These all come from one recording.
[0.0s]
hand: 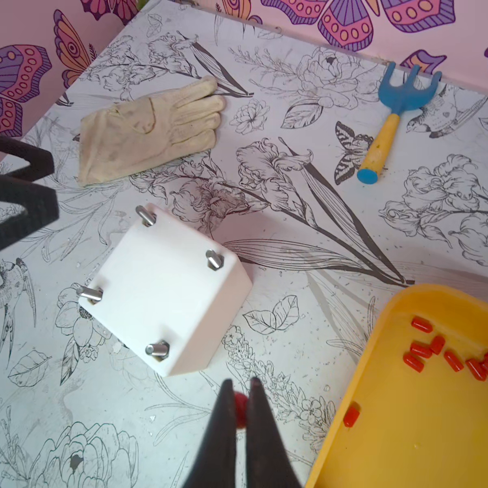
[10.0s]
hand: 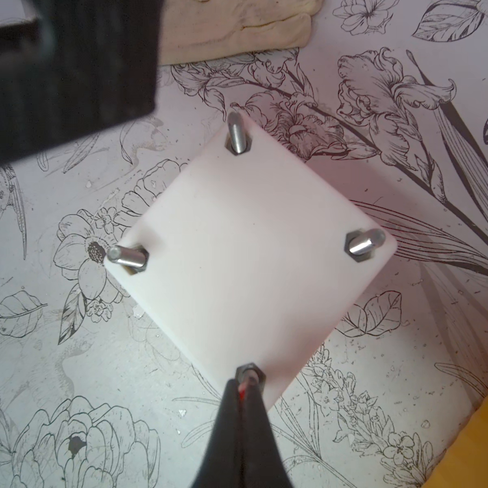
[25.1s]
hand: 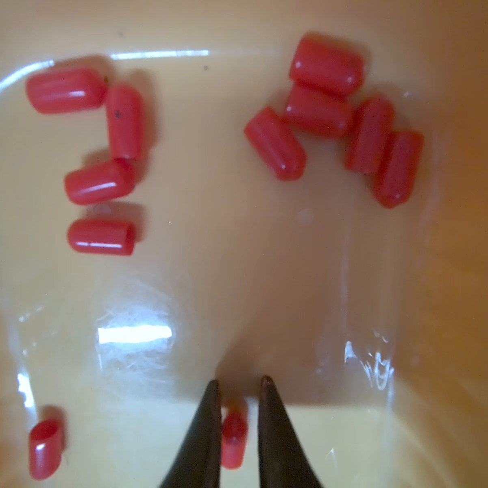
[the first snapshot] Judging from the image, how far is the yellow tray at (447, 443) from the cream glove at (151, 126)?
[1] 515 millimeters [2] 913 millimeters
1
